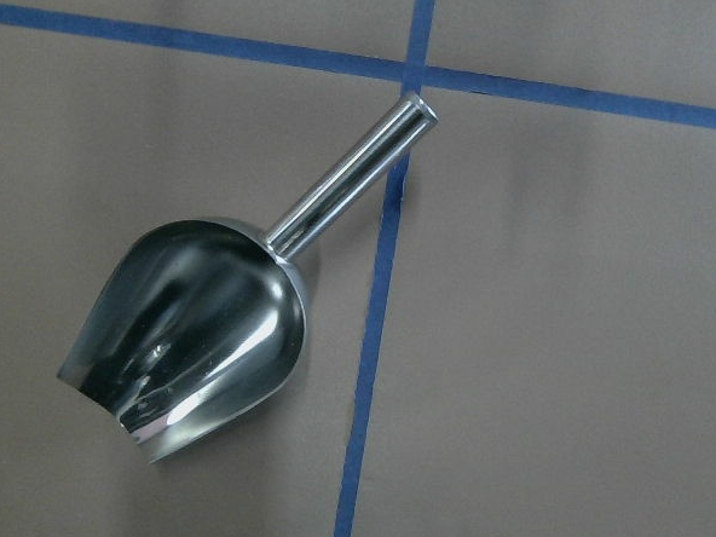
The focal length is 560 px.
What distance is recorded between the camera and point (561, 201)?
295mm

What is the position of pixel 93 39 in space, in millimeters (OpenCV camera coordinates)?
(-136, -118, 289)

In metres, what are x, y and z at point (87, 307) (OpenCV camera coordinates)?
(-0.149, 0.022, 0.309)

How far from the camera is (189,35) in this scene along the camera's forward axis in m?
0.287

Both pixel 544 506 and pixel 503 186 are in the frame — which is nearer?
pixel 503 186

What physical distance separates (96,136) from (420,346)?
8.11 inches

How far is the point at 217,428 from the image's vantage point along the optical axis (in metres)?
0.317

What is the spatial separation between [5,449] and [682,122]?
1.358 ft

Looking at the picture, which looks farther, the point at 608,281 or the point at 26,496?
the point at 26,496

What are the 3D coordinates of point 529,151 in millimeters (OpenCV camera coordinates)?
(90, -61, 291)

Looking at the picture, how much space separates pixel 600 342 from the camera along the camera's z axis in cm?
30.5

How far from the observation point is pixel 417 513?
12.67 inches

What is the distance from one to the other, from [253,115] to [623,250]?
0.209m

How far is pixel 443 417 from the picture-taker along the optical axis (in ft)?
1.028

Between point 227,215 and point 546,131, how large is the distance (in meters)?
0.173

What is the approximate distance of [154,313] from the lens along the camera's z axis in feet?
0.924

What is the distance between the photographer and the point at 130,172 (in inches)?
11.73

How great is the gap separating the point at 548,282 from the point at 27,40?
0.301 metres

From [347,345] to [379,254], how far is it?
0.175 ft

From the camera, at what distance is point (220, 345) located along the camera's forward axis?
0.936ft

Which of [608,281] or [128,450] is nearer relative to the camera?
[608,281]
